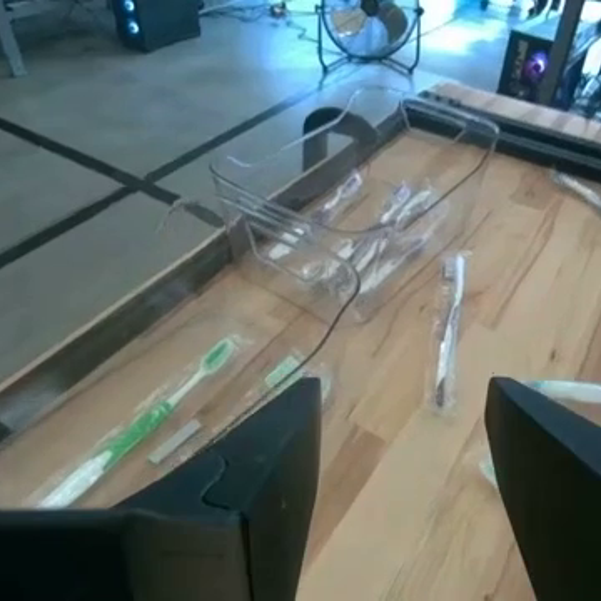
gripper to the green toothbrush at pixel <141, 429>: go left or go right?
left
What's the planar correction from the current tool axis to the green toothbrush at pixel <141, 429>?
0.164 m left / 0.151 m down
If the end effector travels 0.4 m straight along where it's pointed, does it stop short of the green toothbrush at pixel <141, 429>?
no
